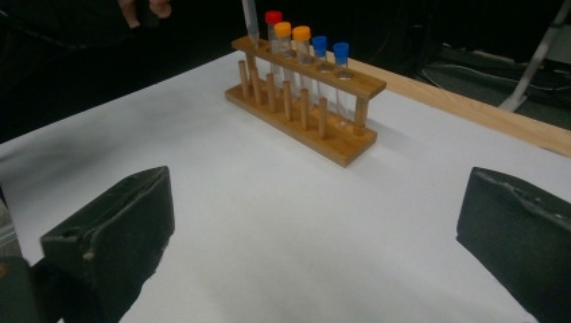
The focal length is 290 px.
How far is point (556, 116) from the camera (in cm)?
139.8
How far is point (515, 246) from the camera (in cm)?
6.6
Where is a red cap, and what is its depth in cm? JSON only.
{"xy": [272, 15], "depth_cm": 37.6}
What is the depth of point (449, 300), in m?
0.233
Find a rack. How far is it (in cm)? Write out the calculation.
Position in the image: (340, 139)
Edges: (289, 135), (312, 65)
Size in the image = sqrt((312 - 289)^2 + (135 - 65)^2) = 74 px
Physical size: about 9.4 cm
Depth = focal length * physical size / size in the image = 290 * 9.4 / 74 = 36.8 cm
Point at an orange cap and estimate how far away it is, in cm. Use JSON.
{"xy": [302, 32], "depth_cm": 34.5}
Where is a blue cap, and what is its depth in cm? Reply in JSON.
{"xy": [319, 39], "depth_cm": 33.1}
